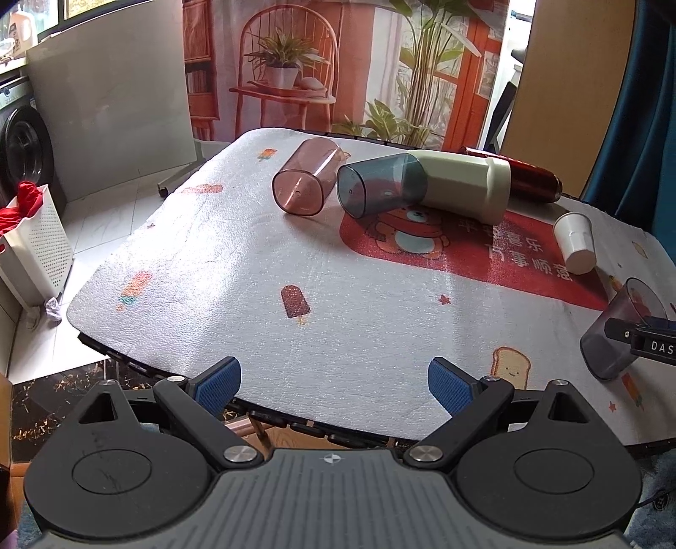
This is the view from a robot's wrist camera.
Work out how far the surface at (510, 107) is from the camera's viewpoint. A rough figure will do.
about 92 cm
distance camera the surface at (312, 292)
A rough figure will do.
about 28 cm
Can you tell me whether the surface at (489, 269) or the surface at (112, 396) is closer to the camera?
the surface at (112, 396)
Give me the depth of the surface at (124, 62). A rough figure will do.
about 95 cm
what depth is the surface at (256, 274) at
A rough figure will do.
about 29 cm
